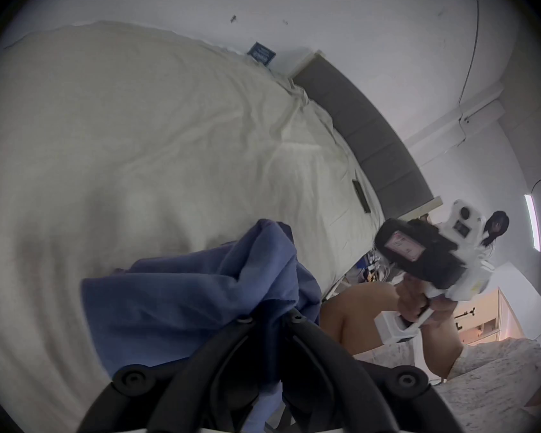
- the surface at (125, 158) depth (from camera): 0.172 m.
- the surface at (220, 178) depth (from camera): 0.267 m.
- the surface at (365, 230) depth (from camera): 0.610 m.
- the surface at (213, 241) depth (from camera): 0.215 m.
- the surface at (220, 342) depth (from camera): 0.064 m.
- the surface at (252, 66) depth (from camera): 0.652 m.
